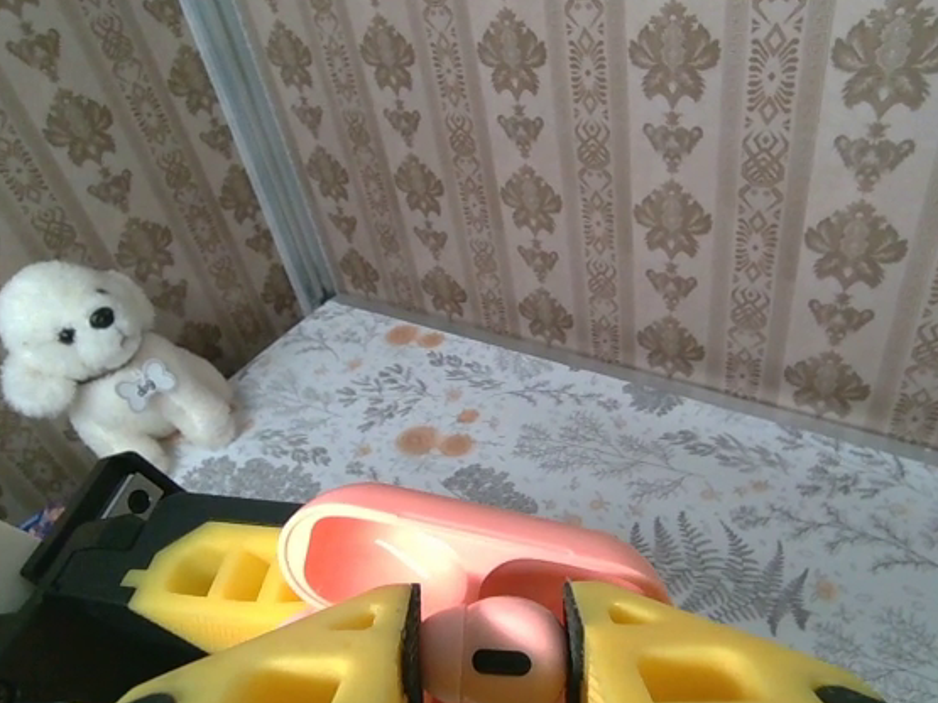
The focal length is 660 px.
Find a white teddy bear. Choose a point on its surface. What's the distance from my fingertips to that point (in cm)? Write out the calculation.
Where the fingertips would meet: pixel (491, 617), depth: about 9.3 cm
White teddy bear: pixel (98, 359), depth: about 58.8 cm
Forward = object depth - fingertip depth = 58.8 - 9.3 = 49.5 cm
Right of the fingertips: about -34.6 cm
Down from the fingertips: about -4.2 cm
Total distance = sqrt(forward^2 + right^2 + down^2) = sqrt(49.5^2 + (-34.6)^2 + (-4.2)^2) = 60.5 cm
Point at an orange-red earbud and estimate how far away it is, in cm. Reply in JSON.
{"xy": [496, 654], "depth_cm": 8.5}
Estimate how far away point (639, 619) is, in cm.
7.9
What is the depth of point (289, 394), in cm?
72.6
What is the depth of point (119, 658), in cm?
13.7
